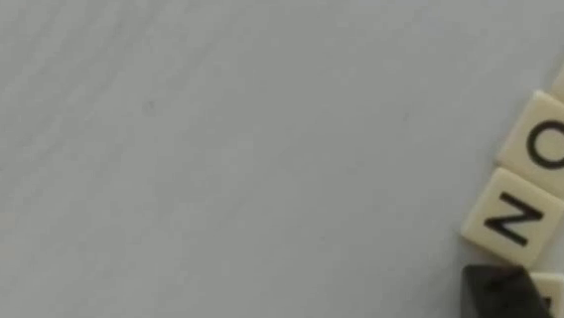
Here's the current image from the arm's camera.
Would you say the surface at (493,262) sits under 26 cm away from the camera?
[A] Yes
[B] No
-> [A]
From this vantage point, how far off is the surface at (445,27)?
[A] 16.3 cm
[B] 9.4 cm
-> [A]
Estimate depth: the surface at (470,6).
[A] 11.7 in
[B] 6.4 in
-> [B]
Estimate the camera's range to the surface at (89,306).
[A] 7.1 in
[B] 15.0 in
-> [A]
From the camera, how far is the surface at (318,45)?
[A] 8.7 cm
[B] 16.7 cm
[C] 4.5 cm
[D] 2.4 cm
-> [B]
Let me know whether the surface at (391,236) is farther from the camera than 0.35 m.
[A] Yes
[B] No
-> [B]
